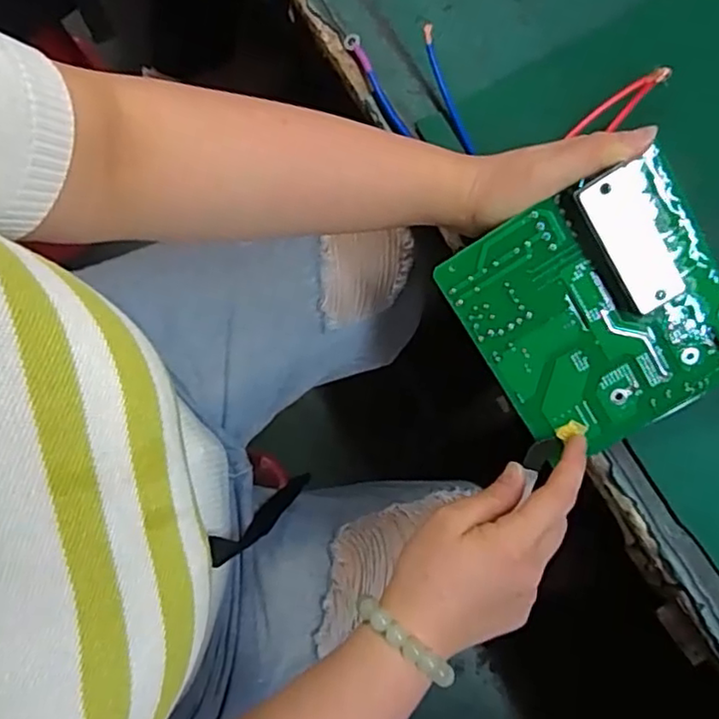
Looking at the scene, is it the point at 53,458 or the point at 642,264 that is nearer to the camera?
the point at 53,458

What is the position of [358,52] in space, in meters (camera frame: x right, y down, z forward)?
(-0.001, -0.220, 0.462)

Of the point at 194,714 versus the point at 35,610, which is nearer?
the point at 35,610

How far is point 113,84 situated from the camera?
0.335m

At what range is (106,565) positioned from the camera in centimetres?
24.1

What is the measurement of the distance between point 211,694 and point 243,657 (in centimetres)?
3.5

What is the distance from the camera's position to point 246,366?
0.514 m

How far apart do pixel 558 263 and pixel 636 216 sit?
1.86 inches

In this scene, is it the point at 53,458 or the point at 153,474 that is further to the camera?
the point at 153,474

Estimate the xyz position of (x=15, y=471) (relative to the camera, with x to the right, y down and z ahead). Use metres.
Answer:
(-0.117, 0.038, 0.217)

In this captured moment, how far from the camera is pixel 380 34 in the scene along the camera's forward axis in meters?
0.472

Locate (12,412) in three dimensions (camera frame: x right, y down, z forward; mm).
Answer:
(-120, 18, 221)

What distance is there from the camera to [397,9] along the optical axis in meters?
0.476

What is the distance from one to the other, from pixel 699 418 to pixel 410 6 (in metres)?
0.364

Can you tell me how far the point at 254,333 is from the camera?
1.631 feet

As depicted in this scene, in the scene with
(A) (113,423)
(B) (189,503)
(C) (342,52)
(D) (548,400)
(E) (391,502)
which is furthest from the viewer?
(E) (391,502)

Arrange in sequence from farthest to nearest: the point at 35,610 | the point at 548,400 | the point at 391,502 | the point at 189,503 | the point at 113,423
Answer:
1. the point at 391,502
2. the point at 548,400
3. the point at 189,503
4. the point at 113,423
5. the point at 35,610

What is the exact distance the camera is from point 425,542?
1.174 ft

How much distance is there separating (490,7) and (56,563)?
0.465 m

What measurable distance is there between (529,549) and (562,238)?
175 mm

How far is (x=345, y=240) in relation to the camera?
48.2cm

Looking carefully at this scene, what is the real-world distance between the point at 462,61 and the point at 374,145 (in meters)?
0.149

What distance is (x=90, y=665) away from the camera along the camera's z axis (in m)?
0.228
